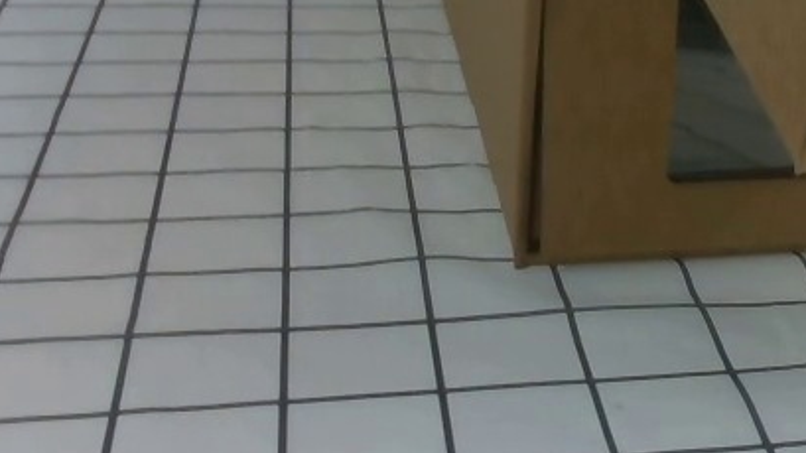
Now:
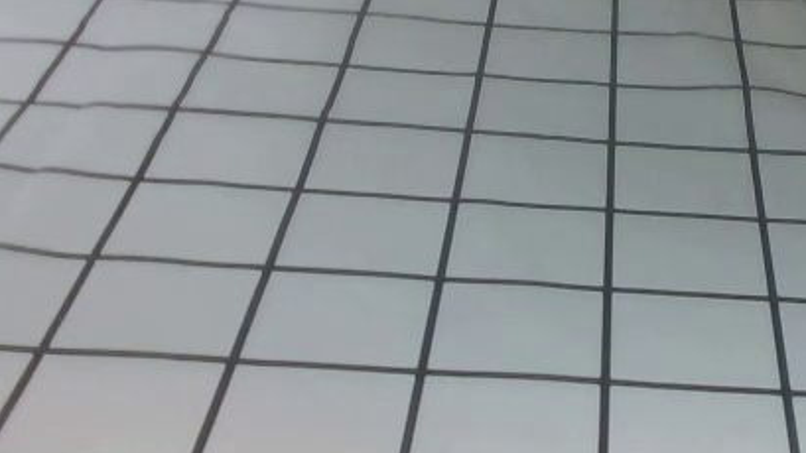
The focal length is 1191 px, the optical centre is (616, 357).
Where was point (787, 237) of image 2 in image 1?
[467, 405]
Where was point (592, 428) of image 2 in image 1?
out of view
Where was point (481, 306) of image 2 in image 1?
out of view
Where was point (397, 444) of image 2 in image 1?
out of view
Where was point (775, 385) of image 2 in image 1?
out of view
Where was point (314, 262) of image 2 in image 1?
out of view
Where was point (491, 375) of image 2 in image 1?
out of view
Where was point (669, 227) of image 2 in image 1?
[345, 411]
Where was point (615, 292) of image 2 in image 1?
out of view
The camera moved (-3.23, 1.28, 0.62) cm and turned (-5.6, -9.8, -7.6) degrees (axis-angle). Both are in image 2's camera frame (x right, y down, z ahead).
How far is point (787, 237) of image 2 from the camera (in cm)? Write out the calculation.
In image 1: (467, 405)
Lens distortion: small
Corrected for the turn = (467, 405) rotated by (5.6, 9.8, 7.6) degrees = (674, 282)
Parallax in x = 674 - 787 = -113 px
Pixels from centre = 674 - 616 = 58 px
Depth = (focal length · move right - pixels from centre · move ahead) / parallax = (1191 · (-3.23) - 58 · 0.62) / (-113) = (-3846.93 - 35.96) / (-113) = -3882.89 / (-113) = 34.4 cm
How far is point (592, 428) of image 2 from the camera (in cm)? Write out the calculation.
In image 1: out of view, so can't triangulate
Estimated depth ≈ 28.0 cm
